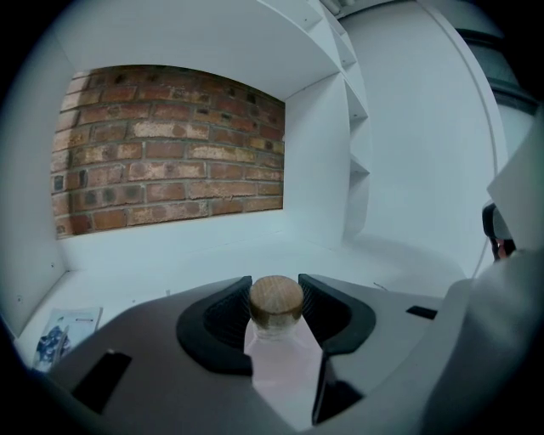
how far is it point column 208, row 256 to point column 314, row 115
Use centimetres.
They're about 48.5 centimetres apart.
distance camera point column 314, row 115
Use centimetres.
The depth is 31.2 centimetres.
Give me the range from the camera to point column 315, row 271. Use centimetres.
Close to 24.0 centimetres.
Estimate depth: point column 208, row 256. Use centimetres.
Estimated at 28.4 centimetres.
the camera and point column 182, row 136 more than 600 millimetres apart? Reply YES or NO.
NO.
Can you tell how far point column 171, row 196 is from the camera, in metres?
It's about 0.299 metres away.
